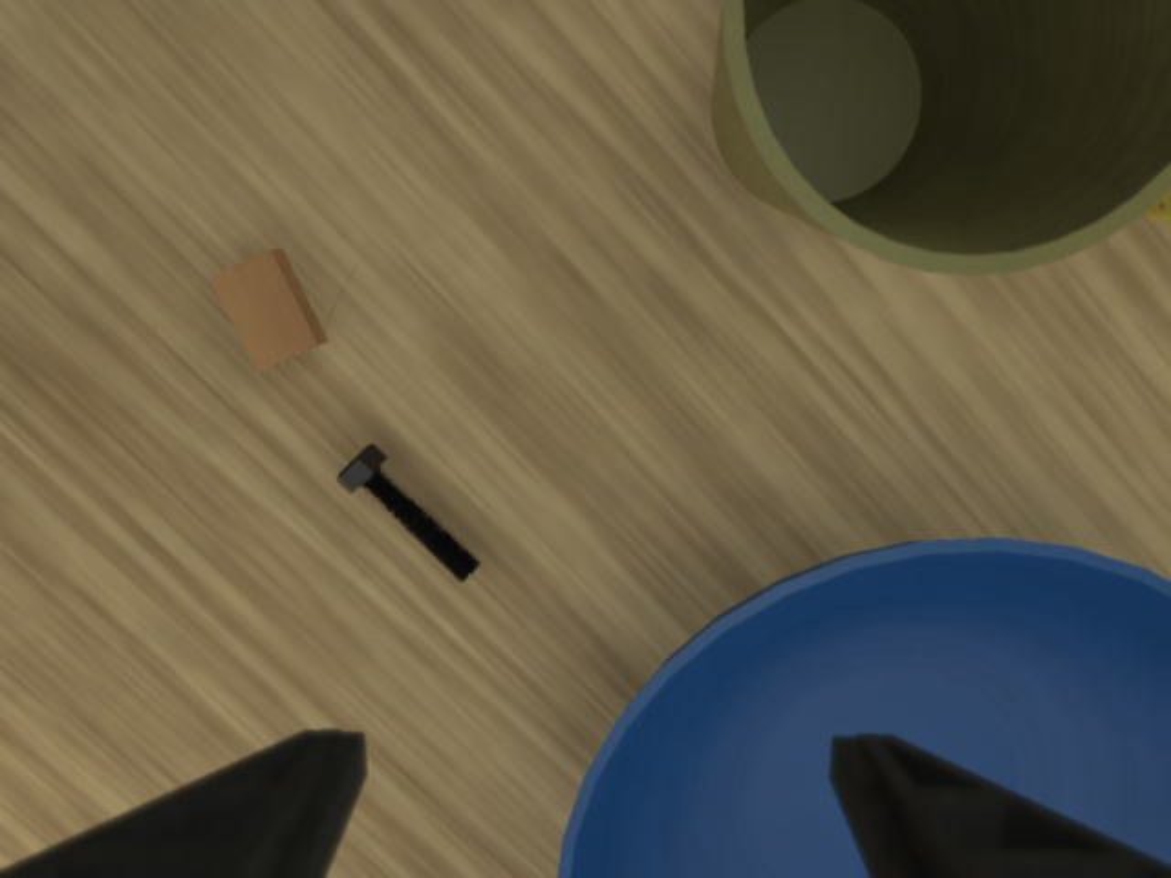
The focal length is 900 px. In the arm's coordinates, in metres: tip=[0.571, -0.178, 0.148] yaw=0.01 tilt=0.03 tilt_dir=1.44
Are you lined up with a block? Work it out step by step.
Block: at (269, 308)
Going straight down, the gripper lands at: (593, 429)
Gap right in the image ≈ -0.081 m
Gap up in the image ≈ 0.032 m
Image right, in the arm's axes = (cos(yaw), sin(yaw)) = (cos(0.01), sin(0.01)) = (1.000, 0.010)
Image up, in the arm's axes = (-sin(yaw), cos(yaw)) = (-0.010, 1.000)
Move = gap right * image right + gap up * image up = -0.081 * (1.000, 0.010) + 0.032 * (-0.010, 1.000) = (-0.081, 0.031) m
Target = tip + move = (0.571, -0.178) + (-0.081, 0.031) = (0.490, -0.147) m
Distance to move = sqrt((-0.081)^2 + 0.031^2) = 0.087 m
Lined up (within 0.02 m)? 0.087 >= 0.02, so no
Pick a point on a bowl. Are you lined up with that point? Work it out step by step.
Bowl: at (910, 666)
Going straight down, the gripper lands at: (593, 429)
Gap right in the image ≈ 0.088 m
Gap up in the image ≈ -0.066 m
Image right, in the arm's axes = (cos(yaw), sin(yaw)) = (cos(0.01), sin(0.01)) = (1.000, 0.010)
Image up, in the arm's axes = (-sin(yaw), cos(yaw)) = (-0.010, 1.000)
Move = gap right * image right + gap up * image up = 0.088 * (1.000, 0.010) + (-0.066) * (-0.010, 1.000) = (0.089, -0.065) m
Target = tip + move = (0.571, -0.178) + (0.089, -0.065) = (0.660, -0.243) m
Distance to move = sqrt(0.089^2 + (-0.065)^2) = 0.110 m
Lined up (within 0.02 m)? 0.110 >= 0.02, so no
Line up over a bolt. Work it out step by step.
Bolt: at (407, 513)
Going straight down, the gripper lands at: (593, 429)
Gap right in the image ≈ -0.048 m
Gap up in the image ≈ -0.022 m
Image right, in the arm's axes = (cos(yaw), sin(yaw)) = (cos(0.01), sin(0.01)) = (1.000, 0.010)
Image up, in the arm's axes = (-sin(yaw), cos(yaw)) = (-0.010, 1.000)
Move = gap right * image right + gap up * image up = -0.048 * (1.000, 0.010) + (-0.022) * (-0.010, 1.000) = (-0.048, -0.022) m
Target = tip + move = (0.571, -0.178) + (-0.048, -0.022) = (0.523, -0.200) m
Distance to move = sqrt((-0.048)^2 + (-0.022)^2) = 0.053 m
Lined up to begin with (within 0.02 m)? 0.053 >= 0.02, so no
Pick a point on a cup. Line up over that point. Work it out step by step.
Cup: at (948, 123)
Going straight down, the gripper lands at: (593, 429)
Gap right in the image ≈ 0.080 m
Gap up in the image ≈ 0.075 m
Image right, in the arm's axes = (cos(yaw), sin(yaw)) = (cos(0.01), sin(0.01)) = (1.000, 0.010)
Image up, in the arm's axes = (-sin(yaw), cos(yaw)) = (-0.010, 1.000)
Move = gap right * image right + gap up * image up = 0.080 * (1.000, 0.010) + 0.075 * (-0.010, 1.000) = (0.079, 0.076) m
Target = tip + move = (0.571, -0.178) + (0.079, 0.076) = (0.650, -0.102) m
Distance to move = sqrt(0.079^2 + 0.076^2) = 0.110 m
Lined up to begin with (within 0.02 m)? 0.110 >= 0.02, so no
